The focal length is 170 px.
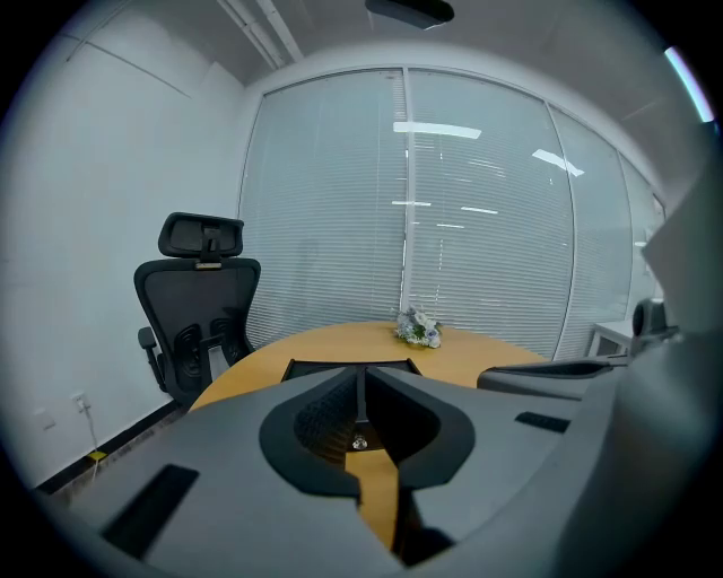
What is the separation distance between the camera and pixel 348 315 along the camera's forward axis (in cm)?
87.0

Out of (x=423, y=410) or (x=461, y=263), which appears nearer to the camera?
(x=423, y=410)

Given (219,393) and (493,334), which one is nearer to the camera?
(219,393)

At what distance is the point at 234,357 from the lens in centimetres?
66.0

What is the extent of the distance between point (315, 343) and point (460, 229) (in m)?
0.785

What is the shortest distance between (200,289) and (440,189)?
1.091 meters

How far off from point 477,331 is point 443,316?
0.672ft

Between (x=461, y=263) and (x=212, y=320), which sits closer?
(x=212, y=320)

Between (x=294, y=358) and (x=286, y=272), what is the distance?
0.616m

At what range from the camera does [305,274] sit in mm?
890

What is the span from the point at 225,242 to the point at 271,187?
1.795 feet

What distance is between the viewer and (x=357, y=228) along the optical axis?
0.811m

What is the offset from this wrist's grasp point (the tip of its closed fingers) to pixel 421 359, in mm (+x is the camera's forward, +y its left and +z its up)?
(323, -165, -146)

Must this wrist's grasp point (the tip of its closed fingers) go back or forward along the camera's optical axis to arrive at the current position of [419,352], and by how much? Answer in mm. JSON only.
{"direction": "forward", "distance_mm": 361}

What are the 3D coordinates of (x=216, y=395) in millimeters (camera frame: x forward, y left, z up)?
(232, 271, -206)

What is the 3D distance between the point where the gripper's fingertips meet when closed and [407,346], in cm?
45.3

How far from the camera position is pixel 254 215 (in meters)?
0.901

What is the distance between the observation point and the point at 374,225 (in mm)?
793

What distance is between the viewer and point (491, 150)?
0.607 m

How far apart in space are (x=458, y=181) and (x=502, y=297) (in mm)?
613

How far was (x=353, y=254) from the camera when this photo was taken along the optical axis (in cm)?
83.0

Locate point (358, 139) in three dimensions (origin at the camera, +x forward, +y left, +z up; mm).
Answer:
(741, 2, 795)

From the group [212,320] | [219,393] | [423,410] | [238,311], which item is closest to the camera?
[423,410]

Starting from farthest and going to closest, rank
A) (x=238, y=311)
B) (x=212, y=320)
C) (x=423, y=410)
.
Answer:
1. (x=238, y=311)
2. (x=212, y=320)
3. (x=423, y=410)

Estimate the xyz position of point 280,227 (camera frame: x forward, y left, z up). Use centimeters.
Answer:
(88.2, 44.2, 33.9)

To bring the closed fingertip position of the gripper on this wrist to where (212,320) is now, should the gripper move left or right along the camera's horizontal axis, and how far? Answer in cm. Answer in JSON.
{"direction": "left", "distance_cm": 61.5}

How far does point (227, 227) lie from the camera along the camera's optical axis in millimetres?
497
